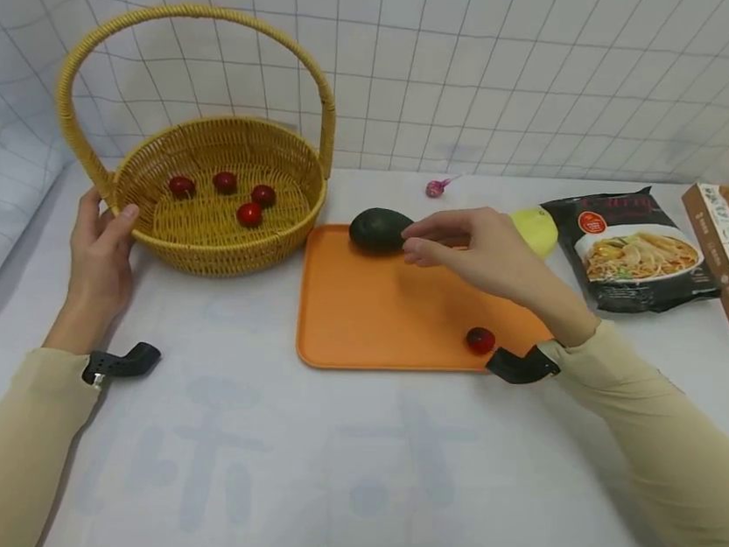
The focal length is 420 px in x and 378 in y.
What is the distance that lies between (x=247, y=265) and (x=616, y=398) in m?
0.391

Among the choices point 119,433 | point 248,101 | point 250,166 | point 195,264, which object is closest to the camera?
point 119,433

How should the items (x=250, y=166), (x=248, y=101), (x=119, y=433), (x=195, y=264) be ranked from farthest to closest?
(x=250, y=166)
(x=248, y=101)
(x=195, y=264)
(x=119, y=433)

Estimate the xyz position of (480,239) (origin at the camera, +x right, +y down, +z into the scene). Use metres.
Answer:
(0.105, -0.035, 0.380)

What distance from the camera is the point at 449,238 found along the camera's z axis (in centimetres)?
44.1

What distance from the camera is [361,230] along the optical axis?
51.2cm

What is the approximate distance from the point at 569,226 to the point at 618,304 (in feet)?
0.408

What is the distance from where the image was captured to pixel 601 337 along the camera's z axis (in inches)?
12.97

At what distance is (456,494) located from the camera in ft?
1.279

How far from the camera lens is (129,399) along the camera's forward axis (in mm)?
423

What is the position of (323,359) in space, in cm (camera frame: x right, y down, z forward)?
(-4.5, 10.4, 45.8)

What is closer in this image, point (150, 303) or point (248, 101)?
point (150, 303)

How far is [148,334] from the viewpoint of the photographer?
0.463m

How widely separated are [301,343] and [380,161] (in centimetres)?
33.2

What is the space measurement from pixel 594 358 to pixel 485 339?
0.143 metres

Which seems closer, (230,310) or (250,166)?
(230,310)

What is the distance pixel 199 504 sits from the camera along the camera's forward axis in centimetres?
37.4

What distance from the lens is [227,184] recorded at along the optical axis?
22.84 inches

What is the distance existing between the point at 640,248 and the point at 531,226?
0.485 ft

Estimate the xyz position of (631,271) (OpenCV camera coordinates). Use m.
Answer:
(0.322, -0.003, 0.504)

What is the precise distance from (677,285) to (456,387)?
0.307m

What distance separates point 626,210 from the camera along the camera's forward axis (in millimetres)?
544
